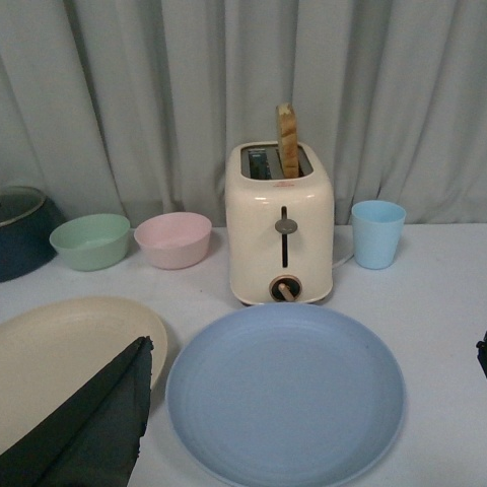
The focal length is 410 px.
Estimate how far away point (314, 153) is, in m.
0.561
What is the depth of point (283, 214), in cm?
44.4
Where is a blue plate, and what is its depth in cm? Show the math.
Location: (284, 394)
Edge pixels: (166, 395), (404, 395)
Size in pixels = 404 − 166 = 238 px
Actual size ≈ 22.0 cm
Depth = focal length × actual size ÷ size in pixels = 410 × 22.0 ÷ 238 = 37.9 cm
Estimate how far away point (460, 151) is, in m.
0.624
